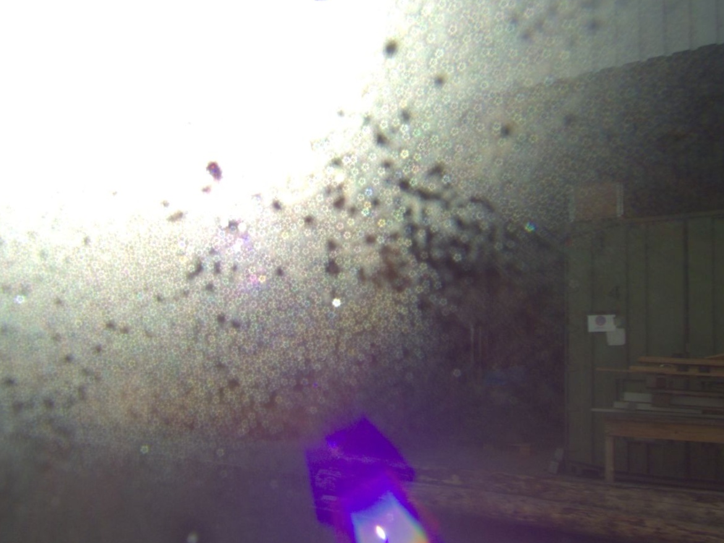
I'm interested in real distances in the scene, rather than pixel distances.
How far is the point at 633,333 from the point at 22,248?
68.5 feet

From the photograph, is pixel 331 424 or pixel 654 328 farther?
pixel 331 424

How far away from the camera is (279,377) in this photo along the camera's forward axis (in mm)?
9016

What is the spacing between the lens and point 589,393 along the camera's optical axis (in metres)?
7.39

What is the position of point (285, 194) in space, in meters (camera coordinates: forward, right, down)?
(14.54, -1.84, -1.77)

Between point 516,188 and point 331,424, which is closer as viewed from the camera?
point 331,424

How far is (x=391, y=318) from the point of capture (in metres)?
10.5

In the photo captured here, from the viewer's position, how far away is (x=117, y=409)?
950 centimetres

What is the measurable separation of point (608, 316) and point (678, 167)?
643 centimetres

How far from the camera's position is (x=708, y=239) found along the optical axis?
7070 millimetres

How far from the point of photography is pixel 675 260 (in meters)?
7.20

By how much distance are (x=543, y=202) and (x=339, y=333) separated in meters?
7.37

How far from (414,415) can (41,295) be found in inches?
1039

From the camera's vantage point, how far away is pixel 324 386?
8.67m

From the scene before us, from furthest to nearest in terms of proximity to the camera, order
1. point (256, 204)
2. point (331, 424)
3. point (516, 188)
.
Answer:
1. point (256, 204)
2. point (516, 188)
3. point (331, 424)

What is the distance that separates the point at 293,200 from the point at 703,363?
33.5 feet

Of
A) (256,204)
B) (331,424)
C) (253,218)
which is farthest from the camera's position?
(253,218)

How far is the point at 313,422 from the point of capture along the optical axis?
1194cm

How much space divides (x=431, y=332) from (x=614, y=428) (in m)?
4.90

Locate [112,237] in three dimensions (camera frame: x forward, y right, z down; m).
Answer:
(18.94, -8.07, -1.10)

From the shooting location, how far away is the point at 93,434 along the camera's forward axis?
9.33 m

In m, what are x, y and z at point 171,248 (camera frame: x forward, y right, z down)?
(19.99, -6.43, -0.76)

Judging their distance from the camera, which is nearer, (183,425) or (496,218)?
(183,425)
